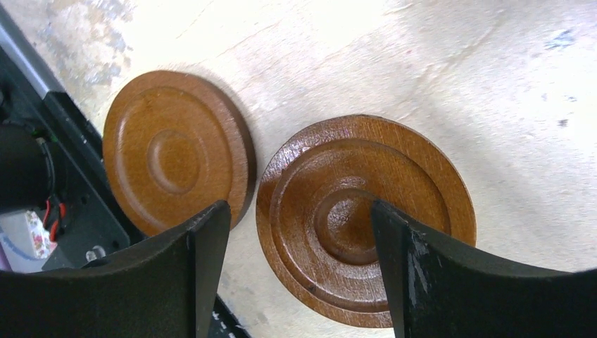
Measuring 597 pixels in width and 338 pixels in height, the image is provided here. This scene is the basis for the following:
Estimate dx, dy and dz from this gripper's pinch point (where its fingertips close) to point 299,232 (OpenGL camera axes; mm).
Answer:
(-1, -16, -13)

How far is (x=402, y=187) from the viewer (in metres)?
0.143

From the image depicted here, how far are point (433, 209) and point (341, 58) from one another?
8.4 centimetres

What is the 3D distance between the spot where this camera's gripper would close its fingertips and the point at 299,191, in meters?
0.011

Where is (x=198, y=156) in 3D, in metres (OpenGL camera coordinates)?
(-0.063, 0.010, -0.182)

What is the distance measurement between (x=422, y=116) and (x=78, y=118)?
237mm

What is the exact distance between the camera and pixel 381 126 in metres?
0.139

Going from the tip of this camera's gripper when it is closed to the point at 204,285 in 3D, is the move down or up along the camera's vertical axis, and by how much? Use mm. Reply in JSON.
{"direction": "down", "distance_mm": 25}

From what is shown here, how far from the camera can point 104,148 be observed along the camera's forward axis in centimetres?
19.9

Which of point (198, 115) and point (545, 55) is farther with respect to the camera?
point (198, 115)

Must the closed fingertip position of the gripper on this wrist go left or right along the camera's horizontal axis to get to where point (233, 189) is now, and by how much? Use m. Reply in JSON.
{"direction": "left", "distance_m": 0.039}

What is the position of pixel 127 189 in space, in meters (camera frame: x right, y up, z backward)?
(-0.118, -0.010, -0.201)

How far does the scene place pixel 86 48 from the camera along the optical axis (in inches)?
8.18

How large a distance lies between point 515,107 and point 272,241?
0.432ft

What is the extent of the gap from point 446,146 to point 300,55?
84 millimetres

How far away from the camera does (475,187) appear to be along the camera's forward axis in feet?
0.455

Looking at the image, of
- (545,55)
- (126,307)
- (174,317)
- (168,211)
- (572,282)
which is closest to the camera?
(572,282)

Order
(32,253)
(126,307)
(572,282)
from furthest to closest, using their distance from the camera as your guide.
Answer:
(32,253) → (126,307) → (572,282)

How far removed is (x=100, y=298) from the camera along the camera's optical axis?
2.18 inches

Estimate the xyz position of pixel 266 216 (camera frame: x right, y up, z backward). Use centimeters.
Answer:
(-2.1, -2.3, -16.6)

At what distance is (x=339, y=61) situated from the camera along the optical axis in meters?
0.150

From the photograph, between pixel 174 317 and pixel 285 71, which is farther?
pixel 285 71

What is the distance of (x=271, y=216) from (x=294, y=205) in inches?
0.59

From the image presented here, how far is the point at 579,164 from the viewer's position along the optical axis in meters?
0.124

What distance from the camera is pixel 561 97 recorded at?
0.398ft
